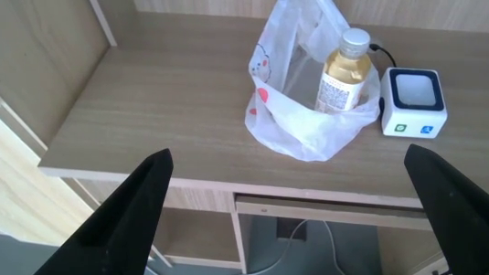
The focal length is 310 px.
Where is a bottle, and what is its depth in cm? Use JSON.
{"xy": [347, 64], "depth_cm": 41.7}
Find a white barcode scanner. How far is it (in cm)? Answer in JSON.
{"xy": [412, 106], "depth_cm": 49.5}
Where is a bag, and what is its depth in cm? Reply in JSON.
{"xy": [307, 133], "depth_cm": 45.2}
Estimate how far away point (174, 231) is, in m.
1.036
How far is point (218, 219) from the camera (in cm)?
106.6
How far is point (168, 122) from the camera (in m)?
0.539
